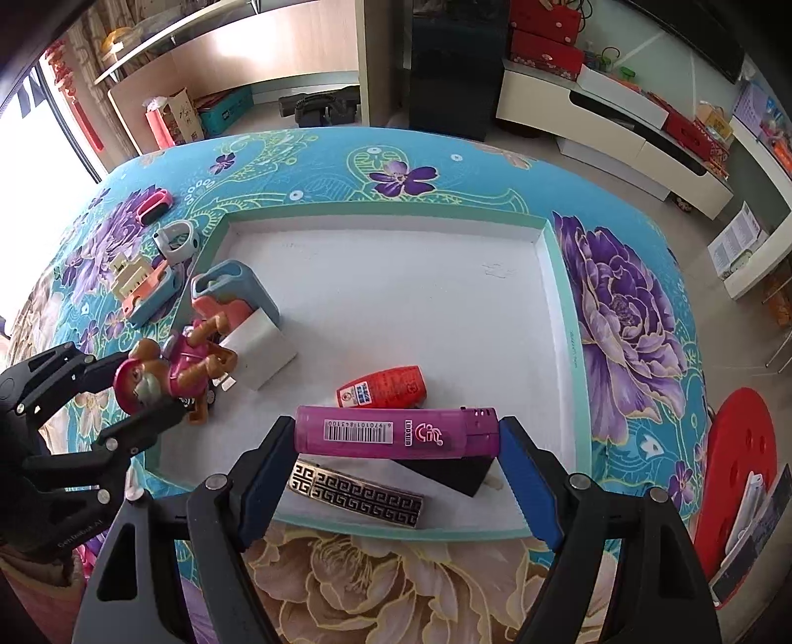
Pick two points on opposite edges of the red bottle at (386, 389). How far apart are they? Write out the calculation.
Physical size ≈ 5.2 cm
Endpoints: (336, 398), (424, 384)
Size in the image = √((424 - 336)² + (398 - 384)²) = 89 px
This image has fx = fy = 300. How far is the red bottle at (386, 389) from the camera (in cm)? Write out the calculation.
Depth = focal length × physical size / size in the image = 300 × 5.2 / 89 = 17.5 cm
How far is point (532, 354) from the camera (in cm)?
20.0
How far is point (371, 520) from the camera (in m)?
0.16
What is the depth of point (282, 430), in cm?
10.0
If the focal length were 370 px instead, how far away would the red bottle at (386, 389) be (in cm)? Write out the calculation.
Depth = focal length × physical size / size in the image = 370 × 5.2 / 89 = 21.6 cm
